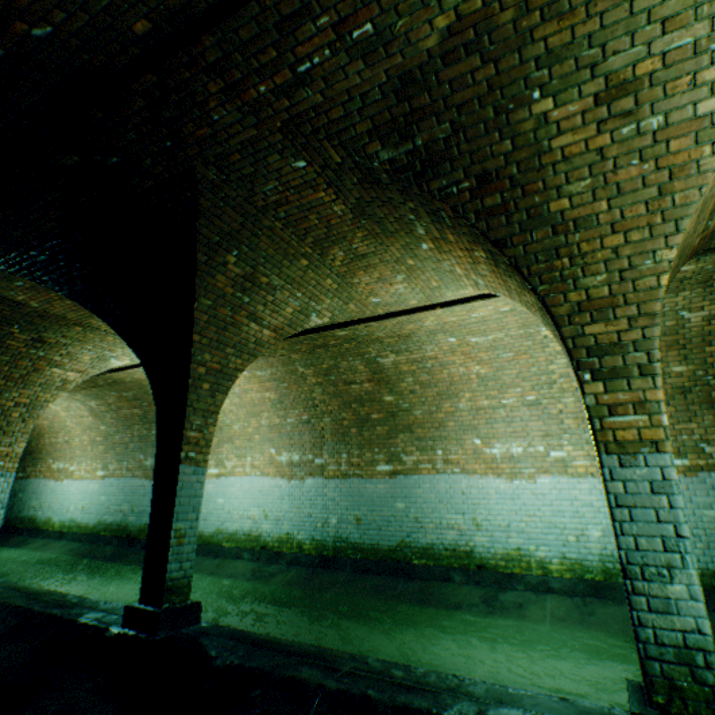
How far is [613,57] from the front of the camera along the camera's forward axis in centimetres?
281

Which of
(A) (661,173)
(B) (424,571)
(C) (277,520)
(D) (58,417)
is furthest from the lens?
(D) (58,417)

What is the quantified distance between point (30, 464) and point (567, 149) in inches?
767

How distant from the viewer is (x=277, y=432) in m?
10.8

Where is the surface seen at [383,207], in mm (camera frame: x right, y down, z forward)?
(259, -1547, 4375)

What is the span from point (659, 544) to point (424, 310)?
14.7 ft

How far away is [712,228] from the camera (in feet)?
13.9

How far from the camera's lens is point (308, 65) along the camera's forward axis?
2853 millimetres

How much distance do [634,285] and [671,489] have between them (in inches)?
58.5

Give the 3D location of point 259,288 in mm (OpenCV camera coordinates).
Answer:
(-1308, -930, 5615)

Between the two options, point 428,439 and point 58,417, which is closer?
point 428,439

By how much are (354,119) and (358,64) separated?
51cm

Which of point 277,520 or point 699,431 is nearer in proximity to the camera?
point 699,431

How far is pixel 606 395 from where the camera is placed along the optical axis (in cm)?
346

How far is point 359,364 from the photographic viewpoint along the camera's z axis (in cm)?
916

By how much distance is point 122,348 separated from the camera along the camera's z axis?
341 inches

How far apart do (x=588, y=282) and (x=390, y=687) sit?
368 cm

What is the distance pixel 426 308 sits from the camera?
6.98m

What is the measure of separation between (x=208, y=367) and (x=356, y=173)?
3.27 m

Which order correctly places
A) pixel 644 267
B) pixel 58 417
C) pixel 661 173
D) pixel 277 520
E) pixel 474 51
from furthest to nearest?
pixel 58 417 > pixel 277 520 > pixel 644 267 > pixel 661 173 > pixel 474 51

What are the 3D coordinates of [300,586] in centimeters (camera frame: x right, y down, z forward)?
(-118, 458, 886)

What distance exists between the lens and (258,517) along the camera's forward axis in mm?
10610

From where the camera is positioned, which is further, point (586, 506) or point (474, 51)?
point (586, 506)
